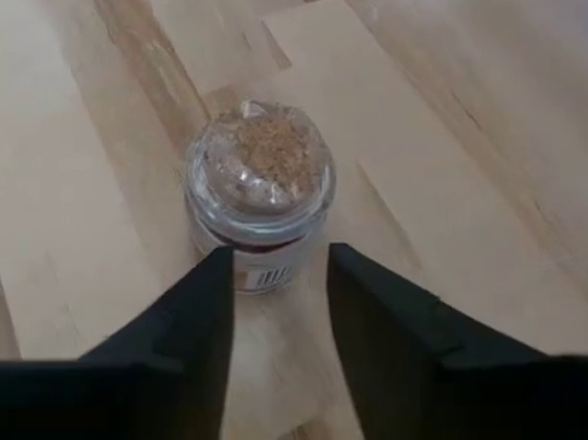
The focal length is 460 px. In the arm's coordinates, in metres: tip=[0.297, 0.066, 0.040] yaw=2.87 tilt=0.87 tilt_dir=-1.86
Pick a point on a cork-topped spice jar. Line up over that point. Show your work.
Cork-topped spice jar: at (261, 169)
Going straight down, the gripper lands at: (267, 316)
Gap right in the picture ≈ -0.005 m
Gap up in the picture ≈ 0.019 m
Picture right, in the arm's axes = (cos(yaw), sin(yaw)) = (cos(2.87), sin(2.87)) = (-0.963, 0.268)
Picture up, in the arm's axes = (-sin(yaw), cos(yaw)) = (-0.268, -0.963)
Move = gap right × picture right + gap up × picture up = -0.005 × (-0.963, 0.268) + 0.019 × (-0.268, -0.963) = (0.000, -0.020) m
New position = tip + move = (0.297, 0.066) + (0.000, -0.020) = (0.297, 0.046) m
Length of the move = √(0.000² + (-0.020)²) = 0.02000 m
Lined up already (within 0.02 m)? 0.02000 ≥ 0.02, so no
